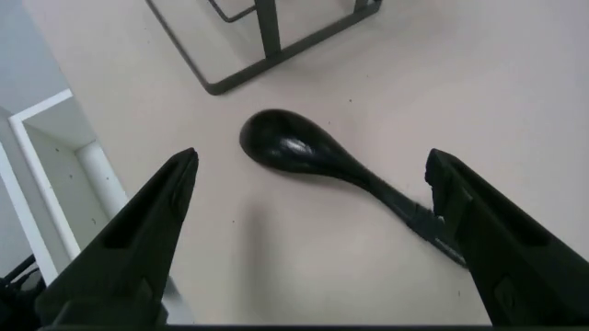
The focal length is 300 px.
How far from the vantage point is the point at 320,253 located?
0.175m

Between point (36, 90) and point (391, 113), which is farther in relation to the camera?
point (36, 90)

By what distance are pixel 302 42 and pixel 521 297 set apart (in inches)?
7.66

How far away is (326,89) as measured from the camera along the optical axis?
213 mm

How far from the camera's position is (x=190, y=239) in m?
0.175

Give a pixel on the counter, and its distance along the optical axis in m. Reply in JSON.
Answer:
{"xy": [275, 275], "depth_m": 0.170}

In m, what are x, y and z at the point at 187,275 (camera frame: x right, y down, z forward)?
(-0.058, 0.061, 0.168)

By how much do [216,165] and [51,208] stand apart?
0.420 m

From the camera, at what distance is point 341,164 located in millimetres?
173

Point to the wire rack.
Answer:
(267, 41)

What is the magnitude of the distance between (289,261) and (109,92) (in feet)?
0.544

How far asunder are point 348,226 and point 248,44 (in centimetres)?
14.3

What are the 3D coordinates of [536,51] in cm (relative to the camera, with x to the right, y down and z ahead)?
(19.4, -9.1, 23.6)

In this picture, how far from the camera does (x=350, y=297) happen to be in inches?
6.60

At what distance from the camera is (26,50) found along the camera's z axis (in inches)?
44.50

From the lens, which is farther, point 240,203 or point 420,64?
point 420,64

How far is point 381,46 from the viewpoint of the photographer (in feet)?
0.752

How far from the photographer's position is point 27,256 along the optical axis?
72.8cm

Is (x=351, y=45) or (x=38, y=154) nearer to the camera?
(x=351, y=45)
